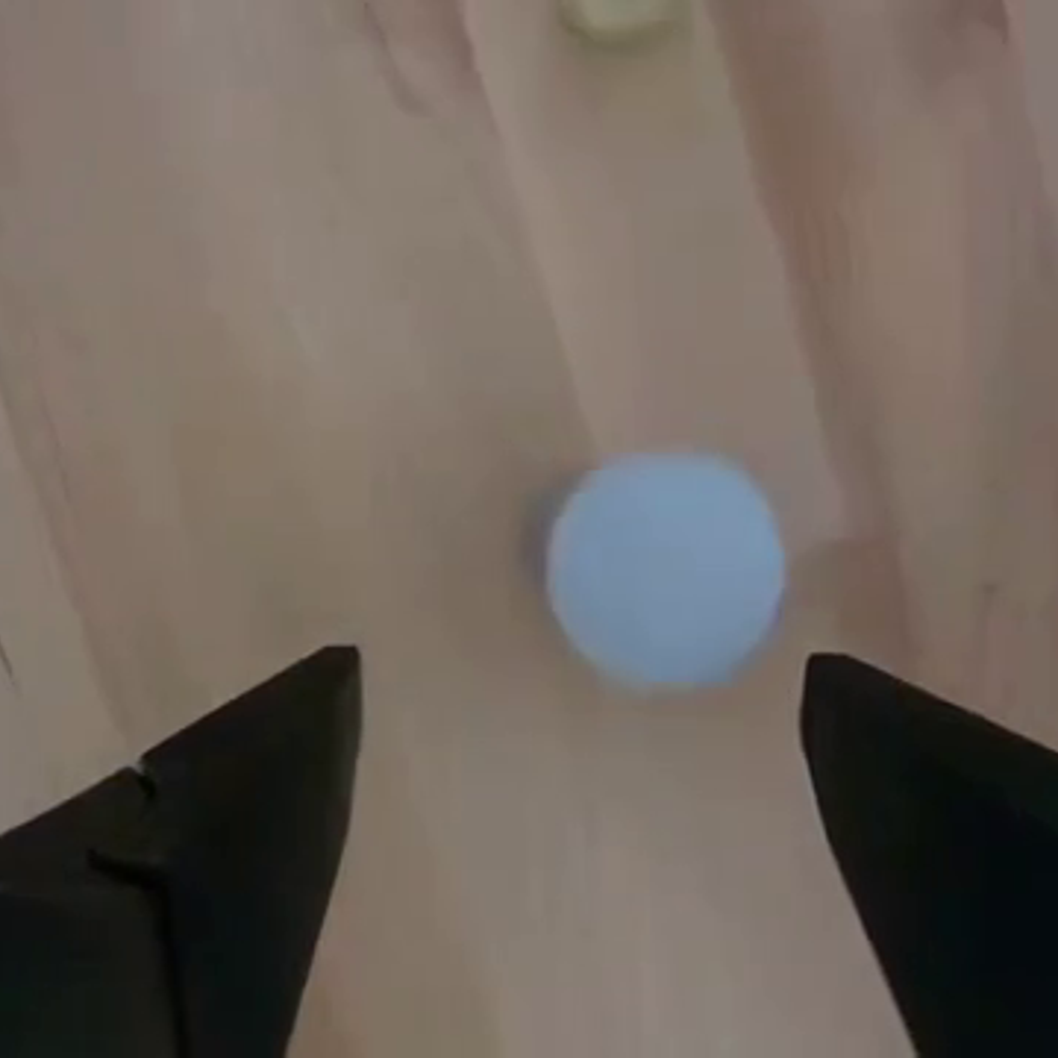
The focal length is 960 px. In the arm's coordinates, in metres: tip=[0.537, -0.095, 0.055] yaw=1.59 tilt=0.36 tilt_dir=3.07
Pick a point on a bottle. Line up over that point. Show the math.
Bottle: pixel (665, 574)
Spot straight below the gripper: (567, 655)
Gap right in the image ≈ 0.004 m
Gap up in the image ≈ 0.015 m
Image right, in the arm's axes = (cos(yaw), sin(yaw)) = (cos(1.59), sin(1.59)) = (-0.019, 1.000)
Image up, in the arm's axes = (-sin(yaw), cos(yaw)) = (-1.000, -0.019)
Move = gap right * image right + gap up * image up = 0.004 * (-0.019, 1.000) + 0.015 * (-1.000, -0.019) = (-0.015, 0.004) m
Goal = tip + move = (0.537, -0.095) + (-0.015, 0.004) = (0.522, -0.091) m
Distance to move = sqrt((-0.015)^2 + 0.004^2) = 0.016 m
Lined up before moving (within 0.02 m)? 0.016 < 0.02, so yes
